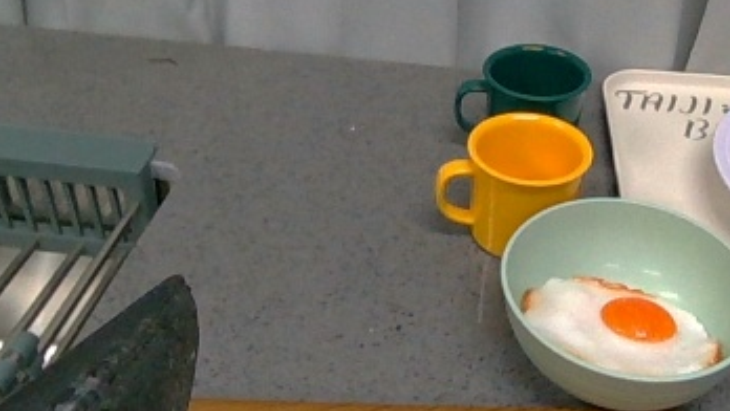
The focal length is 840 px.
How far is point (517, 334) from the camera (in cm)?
42.1
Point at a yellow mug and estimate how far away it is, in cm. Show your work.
Position in the image: (527, 164)
Endpoints: (470, 225), (561, 123)
Apparent size = sqrt((561 - 470)^2 + (225 - 123)^2) = 137 px
True size ≈ 8.6 cm
Depth = focal length * true size / apparent size = 840 * 8.6 / 137 = 52.7 cm
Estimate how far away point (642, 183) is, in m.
0.599
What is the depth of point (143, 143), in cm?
60.8
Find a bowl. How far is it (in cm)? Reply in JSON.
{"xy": [642, 246], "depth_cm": 48.1}
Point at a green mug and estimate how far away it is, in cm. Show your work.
Position in the image: (544, 70)
Endpoints: (458, 89), (590, 81)
Apparent size = sqrt((590 - 458)^2 + (89 - 81)^2) = 132 px
True size ≈ 9.3 cm
Depth = focal length * true size / apparent size = 840 * 9.3 / 132 = 59.2 cm
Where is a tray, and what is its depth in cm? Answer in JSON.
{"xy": [666, 116], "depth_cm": 67.2}
